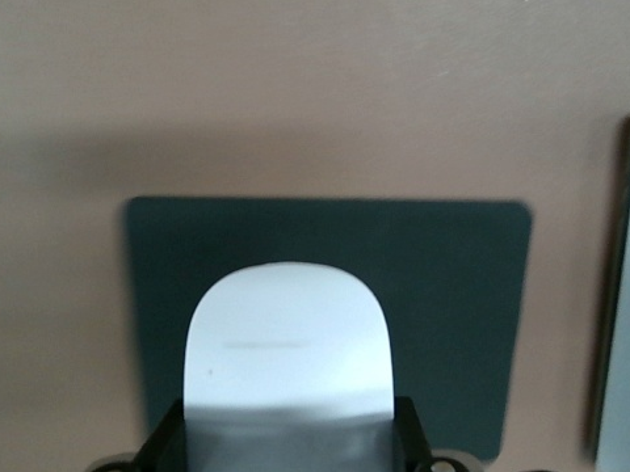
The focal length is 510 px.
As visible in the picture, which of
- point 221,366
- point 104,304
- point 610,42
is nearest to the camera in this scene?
point 221,366

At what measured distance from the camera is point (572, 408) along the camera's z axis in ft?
0.964

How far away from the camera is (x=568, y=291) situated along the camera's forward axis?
272 mm

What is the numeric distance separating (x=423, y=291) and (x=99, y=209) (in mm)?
170

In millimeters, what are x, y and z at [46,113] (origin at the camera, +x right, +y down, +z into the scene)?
(-125, -57, 237)

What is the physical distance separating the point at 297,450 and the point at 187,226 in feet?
0.458

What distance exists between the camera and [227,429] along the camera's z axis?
14.7 cm

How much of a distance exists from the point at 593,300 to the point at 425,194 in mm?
114

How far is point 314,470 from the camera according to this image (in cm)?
14.8

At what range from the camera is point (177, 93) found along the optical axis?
0.236 metres

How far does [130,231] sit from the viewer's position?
0.255 m

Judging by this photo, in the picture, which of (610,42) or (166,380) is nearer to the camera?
(610,42)

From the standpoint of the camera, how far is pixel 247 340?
0.146 m

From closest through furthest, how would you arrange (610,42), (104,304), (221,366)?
(221,366) < (610,42) < (104,304)

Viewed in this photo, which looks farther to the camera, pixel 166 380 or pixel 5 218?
pixel 166 380

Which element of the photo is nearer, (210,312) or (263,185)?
(210,312)

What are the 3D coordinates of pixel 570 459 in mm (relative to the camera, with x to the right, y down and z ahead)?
(155, 136, 304)

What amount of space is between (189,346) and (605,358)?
0.243 meters

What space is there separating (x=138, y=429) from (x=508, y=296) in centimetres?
21.8

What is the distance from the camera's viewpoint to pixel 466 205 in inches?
10.07

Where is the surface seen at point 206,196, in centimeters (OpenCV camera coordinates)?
(-5.3, -2.0, 25.1)

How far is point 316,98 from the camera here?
23.8cm

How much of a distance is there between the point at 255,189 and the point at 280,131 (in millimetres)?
31
